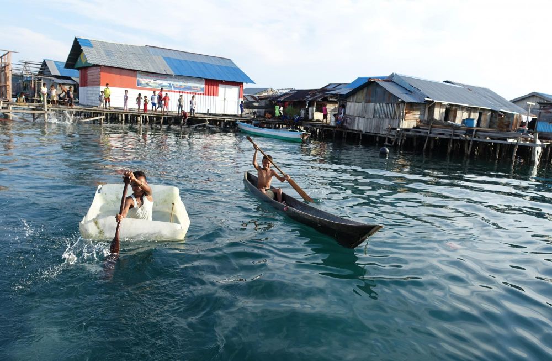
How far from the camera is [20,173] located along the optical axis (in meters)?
12.2

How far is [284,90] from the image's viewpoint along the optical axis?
52000 millimetres

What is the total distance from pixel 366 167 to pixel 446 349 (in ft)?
47.5

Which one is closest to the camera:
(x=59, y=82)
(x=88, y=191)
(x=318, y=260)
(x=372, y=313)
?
(x=372, y=313)

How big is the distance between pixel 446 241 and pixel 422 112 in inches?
865

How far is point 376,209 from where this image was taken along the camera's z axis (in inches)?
431

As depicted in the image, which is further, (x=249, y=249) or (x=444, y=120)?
(x=444, y=120)

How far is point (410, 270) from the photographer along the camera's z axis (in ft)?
23.2

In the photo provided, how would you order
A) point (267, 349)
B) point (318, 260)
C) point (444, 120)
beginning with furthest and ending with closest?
point (444, 120)
point (318, 260)
point (267, 349)

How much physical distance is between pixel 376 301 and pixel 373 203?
5960 millimetres

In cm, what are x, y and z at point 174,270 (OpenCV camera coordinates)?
(-164, 145, 649)

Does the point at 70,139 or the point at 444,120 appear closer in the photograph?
the point at 70,139

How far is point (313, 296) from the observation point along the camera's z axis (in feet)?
19.6

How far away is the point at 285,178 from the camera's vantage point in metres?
10.5

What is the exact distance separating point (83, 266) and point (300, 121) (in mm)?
32504

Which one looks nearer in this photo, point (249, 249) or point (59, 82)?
point (249, 249)

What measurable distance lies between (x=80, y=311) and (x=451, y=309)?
16.8ft

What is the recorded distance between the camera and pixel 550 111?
99.9 feet

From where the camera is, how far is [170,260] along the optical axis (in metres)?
6.81

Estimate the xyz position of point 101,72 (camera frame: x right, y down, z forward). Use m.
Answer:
(-13.48, -8.33, 31.08)

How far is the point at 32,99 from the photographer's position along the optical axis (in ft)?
131

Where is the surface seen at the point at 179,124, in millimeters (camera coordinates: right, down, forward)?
(-8755, -5088, 36281)

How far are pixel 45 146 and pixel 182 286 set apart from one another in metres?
15.3
